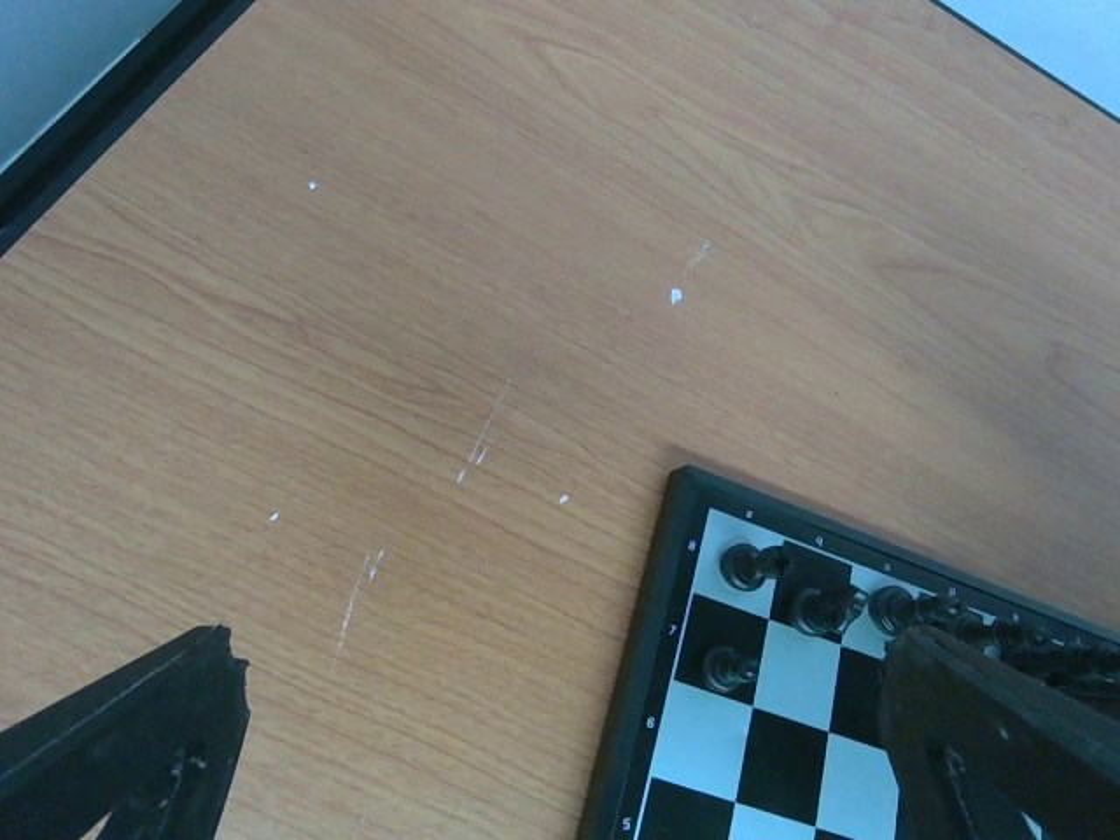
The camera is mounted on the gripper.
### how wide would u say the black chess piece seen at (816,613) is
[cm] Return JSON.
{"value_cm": 1.5}

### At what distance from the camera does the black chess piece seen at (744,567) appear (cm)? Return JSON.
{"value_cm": 24.8}

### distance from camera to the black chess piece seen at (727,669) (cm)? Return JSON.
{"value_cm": 23.7}

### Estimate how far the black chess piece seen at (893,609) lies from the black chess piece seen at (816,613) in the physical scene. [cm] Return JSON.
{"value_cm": 3.6}

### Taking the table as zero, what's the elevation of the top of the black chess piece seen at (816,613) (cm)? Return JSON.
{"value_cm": 4.5}

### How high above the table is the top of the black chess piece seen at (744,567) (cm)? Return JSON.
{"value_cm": 4.2}

